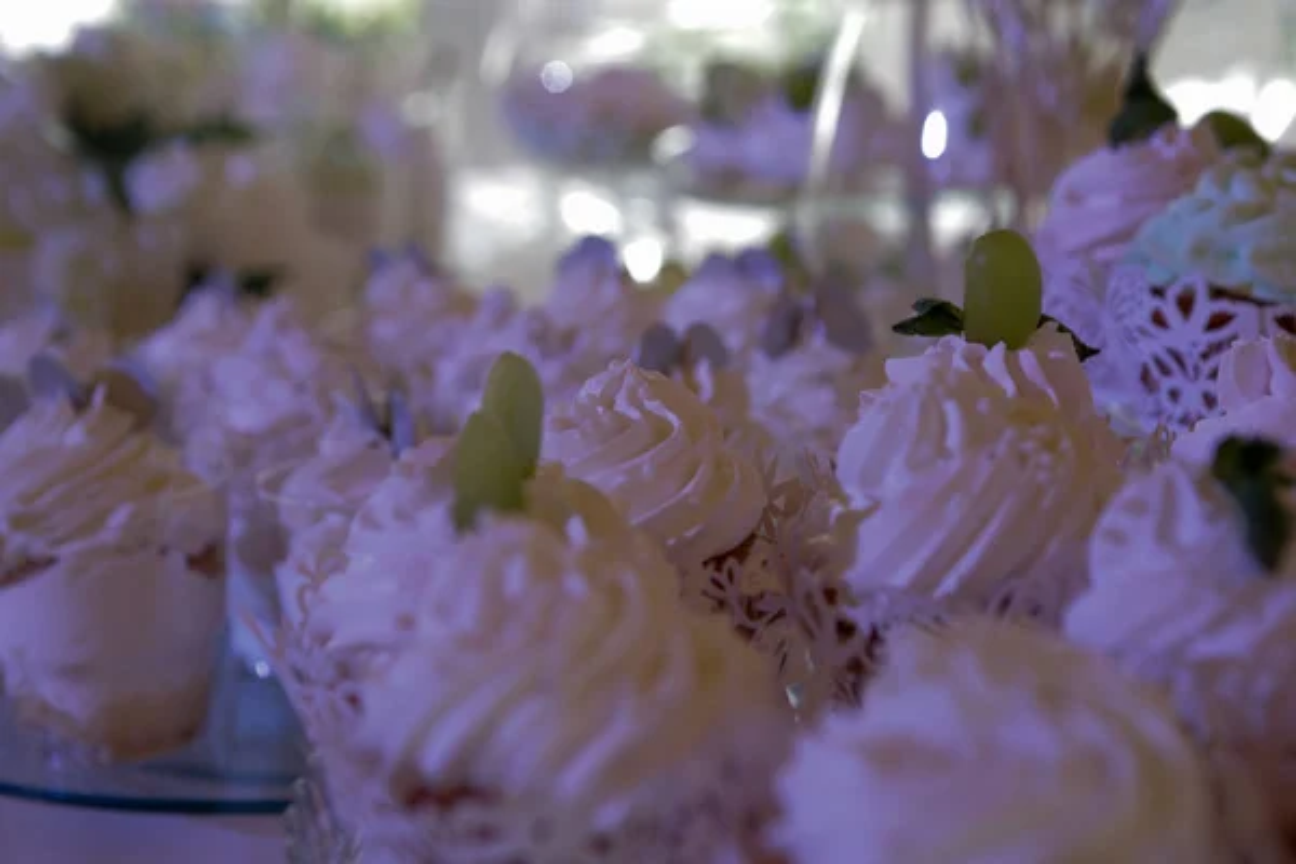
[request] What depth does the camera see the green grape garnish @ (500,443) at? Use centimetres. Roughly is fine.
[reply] 33 centimetres.
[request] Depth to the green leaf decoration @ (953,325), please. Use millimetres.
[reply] It's 394 millimetres away.
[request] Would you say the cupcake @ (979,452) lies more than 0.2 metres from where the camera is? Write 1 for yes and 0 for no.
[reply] 1
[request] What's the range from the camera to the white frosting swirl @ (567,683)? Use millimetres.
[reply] I'd say 308 millimetres.
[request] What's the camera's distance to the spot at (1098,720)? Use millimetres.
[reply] Estimated at 294 millimetres.
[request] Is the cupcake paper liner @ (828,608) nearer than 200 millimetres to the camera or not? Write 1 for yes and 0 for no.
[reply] 0
